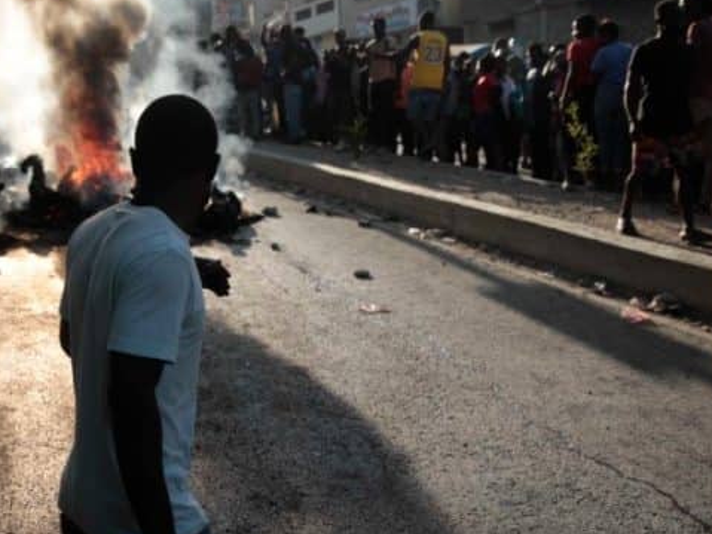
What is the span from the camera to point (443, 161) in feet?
46.6

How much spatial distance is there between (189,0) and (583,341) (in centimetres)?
1613

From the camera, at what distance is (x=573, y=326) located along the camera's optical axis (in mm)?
6510

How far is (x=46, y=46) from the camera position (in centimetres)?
1171

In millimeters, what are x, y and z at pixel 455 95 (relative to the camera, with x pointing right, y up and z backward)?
(1337, 2339, -13993)

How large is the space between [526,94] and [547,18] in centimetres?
1256

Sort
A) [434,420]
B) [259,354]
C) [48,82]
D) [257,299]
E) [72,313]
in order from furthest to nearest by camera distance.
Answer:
[48,82]
[257,299]
[259,354]
[434,420]
[72,313]

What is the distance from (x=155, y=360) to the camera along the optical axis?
5.70 feet

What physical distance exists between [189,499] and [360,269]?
624cm

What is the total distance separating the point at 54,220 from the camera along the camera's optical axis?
387 inches

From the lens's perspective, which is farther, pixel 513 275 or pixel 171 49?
pixel 171 49

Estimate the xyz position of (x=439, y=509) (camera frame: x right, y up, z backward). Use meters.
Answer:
(0.30, -0.89, -3.85)

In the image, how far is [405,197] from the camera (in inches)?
419

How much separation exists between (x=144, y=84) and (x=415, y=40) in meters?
4.07

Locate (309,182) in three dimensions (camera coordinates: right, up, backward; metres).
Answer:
(-0.61, 1.11, -13.25)

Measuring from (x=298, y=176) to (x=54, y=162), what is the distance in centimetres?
340

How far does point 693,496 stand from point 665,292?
3224 millimetres

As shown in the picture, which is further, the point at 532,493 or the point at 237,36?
the point at 237,36

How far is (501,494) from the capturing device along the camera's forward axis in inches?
158

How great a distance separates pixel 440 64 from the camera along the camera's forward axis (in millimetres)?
13234

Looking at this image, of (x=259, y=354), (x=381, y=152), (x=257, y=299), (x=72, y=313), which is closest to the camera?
(x=72, y=313)

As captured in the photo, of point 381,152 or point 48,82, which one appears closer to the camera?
point 48,82

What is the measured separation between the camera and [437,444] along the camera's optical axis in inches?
177
